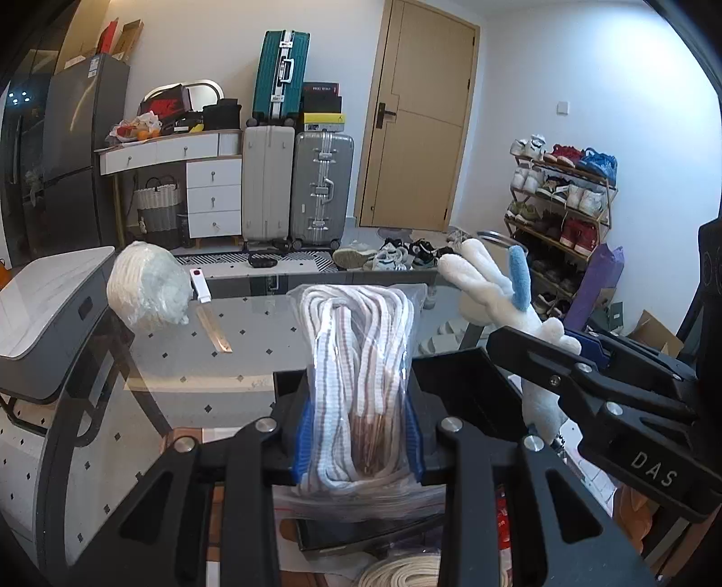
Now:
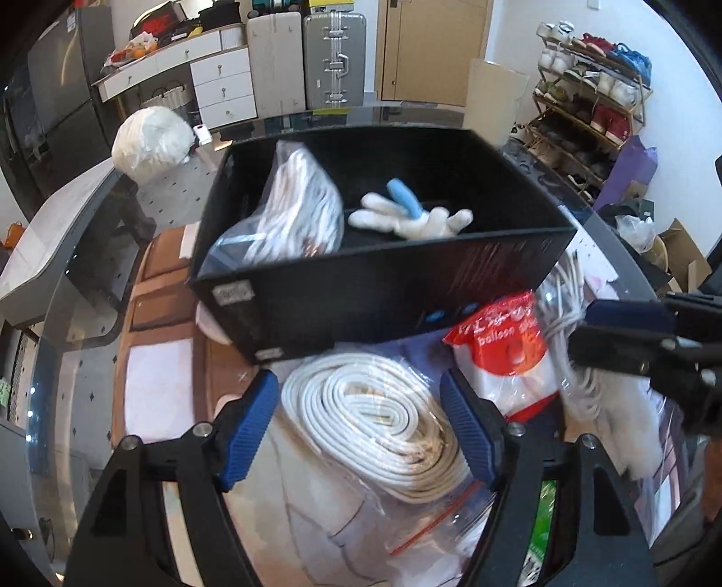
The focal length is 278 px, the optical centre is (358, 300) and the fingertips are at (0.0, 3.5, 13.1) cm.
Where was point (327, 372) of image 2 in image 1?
[393, 570]
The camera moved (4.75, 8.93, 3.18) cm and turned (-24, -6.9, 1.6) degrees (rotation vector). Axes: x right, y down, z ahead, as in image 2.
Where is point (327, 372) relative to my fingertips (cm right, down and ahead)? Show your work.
Match in image 1: (393, 570)
Lens distortion: too large to triangulate
Depth: about 12.4 cm
Right of the camera = (x - centre x) * depth / focal length = (327 - 358) * 12.4 / 278 = -1.4 cm
Down from the camera = (y - centre y) * depth / focal length = (372 - 300) * 12.4 / 278 = 3.2 cm
Offset = (right, down, depth) - fingertips = (-1.4, 3.2, 12.4) - (0.0, 3.5, 13.1) = (-1.4, -0.3, -0.7) cm
If I closed now, would that point be between the fingertips? yes
